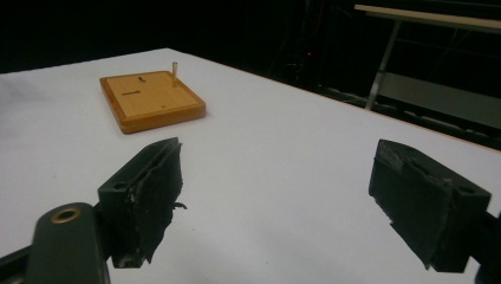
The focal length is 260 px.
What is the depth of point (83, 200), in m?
0.233
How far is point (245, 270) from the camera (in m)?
0.190
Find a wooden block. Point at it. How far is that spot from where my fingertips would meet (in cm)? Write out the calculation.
Where the fingertips would meet: pixel (270, 156), depth ≈ 11.2 cm
Wooden block: pixel (151, 102), depth ≈ 36.8 cm
Ahead = object depth - fingertip depth = 36.8 - 11.2 = 25.6 cm
Right of the fingertips ≈ -15.0 cm
Down from the fingertips ≈ -6.3 cm
Distance = √(ahead² + right² + down²) = √(25.6² + (-15.0)² + (-6.3)²) = 30.3 cm
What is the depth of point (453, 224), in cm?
6.1
